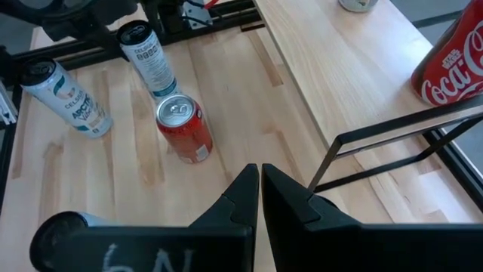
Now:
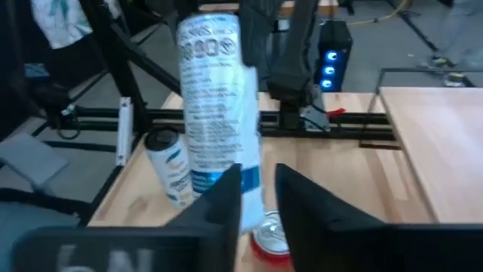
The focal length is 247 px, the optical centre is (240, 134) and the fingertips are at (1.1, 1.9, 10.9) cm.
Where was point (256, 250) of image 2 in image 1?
[162, 129]
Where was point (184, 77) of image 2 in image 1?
out of view
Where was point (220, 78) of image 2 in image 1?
out of view
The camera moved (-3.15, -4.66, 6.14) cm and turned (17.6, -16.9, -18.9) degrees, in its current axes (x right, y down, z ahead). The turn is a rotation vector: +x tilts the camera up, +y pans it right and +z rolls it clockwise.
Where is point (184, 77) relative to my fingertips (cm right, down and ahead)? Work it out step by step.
Same point in image 1: out of view, so can't triangulate
Depth by eye ~ 17.3 cm
Right of the camera = (x - centre x) * depth / focal length = (184 - 240) * 17.3 / 247 = -3.9 cm
Down from the camera = (y - centre y) * depth / focal length = (77 - 134) * 17.3 / 247 = -4.0 cm
Offset = (right, down, depth) - fingertips = (-3.9, -4.0, 17.3) - (1.1, 1.9, 10.9) = (-5.0, -5.9, 6.4) cm
If I closed now, would that point be between the fingertips? no
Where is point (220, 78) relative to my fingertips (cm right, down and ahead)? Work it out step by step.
Same point in image 1: out of view, so can't triangulate
Depth by eye ~ 16.2 cm
Right of the camera = (x - centre x) * depth / focal length = (220 - 240) * 16.2 / 247 = -1.3 cm
Down from the camera = (y - centre y) * depth / focal length = (78 - 134) * 16.2 / 247 = -3.7 cm
Offset = (right, down, depth) - fingertips = (-1.3, -3.7, 16.2) - (1.1, 1.9, 10.9) = (-2.4, -5.6, 5.3) cm
If I closed now, would that point be between the fingertips? no
